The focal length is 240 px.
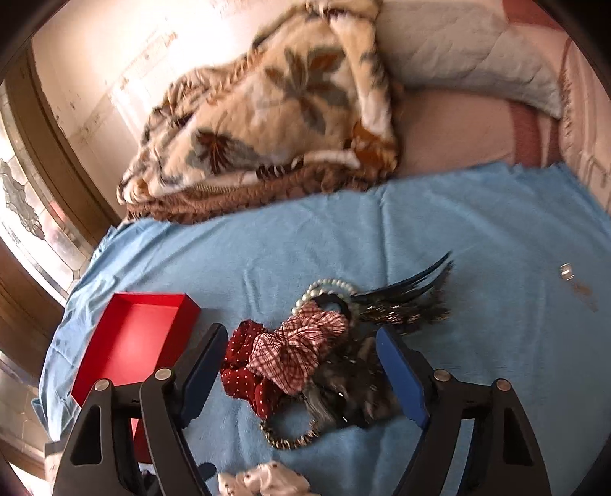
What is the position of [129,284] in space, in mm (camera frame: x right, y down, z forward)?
(-371, 44, 407)

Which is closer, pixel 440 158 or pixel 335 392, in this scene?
pixel 335 392

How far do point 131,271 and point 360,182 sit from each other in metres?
0.53

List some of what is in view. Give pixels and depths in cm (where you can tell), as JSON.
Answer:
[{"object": "folded floral blanket", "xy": [267, 126], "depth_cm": 31.1}, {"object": "pillow", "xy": [458, 50]}, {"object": "pearl bracelet", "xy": [325, 286]}, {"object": "checked scrunchie", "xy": [302, 343], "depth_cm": 14.7}, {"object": "dark feather clip", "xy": [412, 301], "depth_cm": 18.1}]

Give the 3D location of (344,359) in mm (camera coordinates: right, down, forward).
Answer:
(27, 60, 136)

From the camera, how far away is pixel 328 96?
0.928ft

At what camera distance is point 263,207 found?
430 mm

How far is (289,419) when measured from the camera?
174 mm

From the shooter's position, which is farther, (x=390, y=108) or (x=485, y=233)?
(x=390, y=108)

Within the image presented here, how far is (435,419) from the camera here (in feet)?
0.17

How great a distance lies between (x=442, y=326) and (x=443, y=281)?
1.68 inches

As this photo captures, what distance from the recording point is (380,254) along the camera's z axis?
0.26 meters

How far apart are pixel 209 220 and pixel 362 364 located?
0.44 metres

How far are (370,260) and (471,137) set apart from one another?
308 mm

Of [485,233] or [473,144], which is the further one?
[473,144]

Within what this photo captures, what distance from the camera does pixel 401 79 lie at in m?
0.24

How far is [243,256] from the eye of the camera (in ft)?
1.12

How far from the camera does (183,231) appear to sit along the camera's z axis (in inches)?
18.80
